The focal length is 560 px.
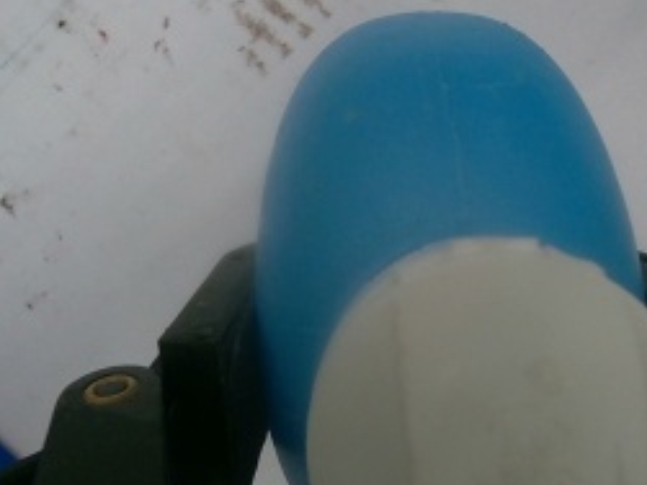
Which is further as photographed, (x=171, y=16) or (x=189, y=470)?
(x=171, y=16)

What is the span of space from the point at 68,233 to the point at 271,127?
9.5cm

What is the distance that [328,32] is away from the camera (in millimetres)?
228

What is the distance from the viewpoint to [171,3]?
0.232m

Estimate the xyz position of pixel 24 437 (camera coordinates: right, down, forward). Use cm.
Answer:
(-12.7, 8.3, 25.1)

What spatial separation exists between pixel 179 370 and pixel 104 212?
18.4cm

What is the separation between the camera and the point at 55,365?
0.248 m

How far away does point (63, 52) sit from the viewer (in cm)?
23.7

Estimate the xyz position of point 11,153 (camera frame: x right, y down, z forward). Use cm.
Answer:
(-12.7, -3.6, 24.2)

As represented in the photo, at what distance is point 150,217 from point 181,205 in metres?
0.014

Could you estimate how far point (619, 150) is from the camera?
222mm

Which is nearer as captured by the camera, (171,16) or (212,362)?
(212,362)

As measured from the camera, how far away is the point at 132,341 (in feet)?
0.803

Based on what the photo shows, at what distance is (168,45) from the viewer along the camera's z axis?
233mm

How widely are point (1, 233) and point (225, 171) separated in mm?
97

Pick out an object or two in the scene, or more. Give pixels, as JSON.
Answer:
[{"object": "blue bottle", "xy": [439, 192]}]

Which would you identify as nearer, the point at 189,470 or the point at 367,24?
the point at 189,470

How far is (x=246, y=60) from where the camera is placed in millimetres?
231
